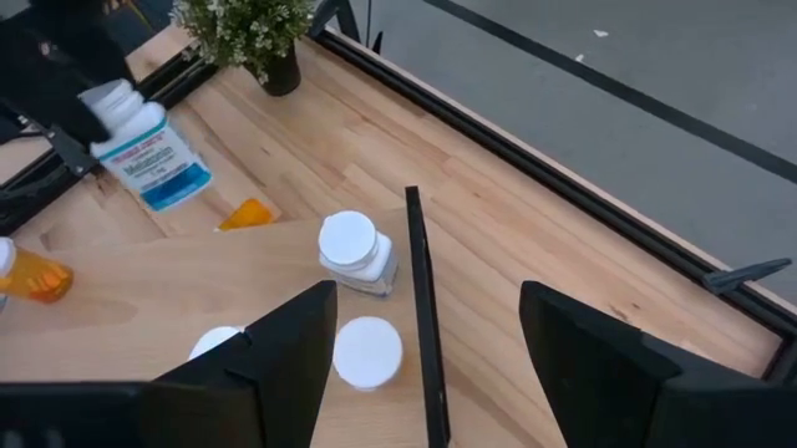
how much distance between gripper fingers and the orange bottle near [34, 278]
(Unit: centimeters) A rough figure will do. 41cm
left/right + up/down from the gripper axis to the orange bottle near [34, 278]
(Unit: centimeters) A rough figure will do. left: 33cm, then down: 11cm
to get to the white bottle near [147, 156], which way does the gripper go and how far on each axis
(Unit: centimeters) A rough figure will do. left: 17cm, then up: 1cm, then forward: 17cm
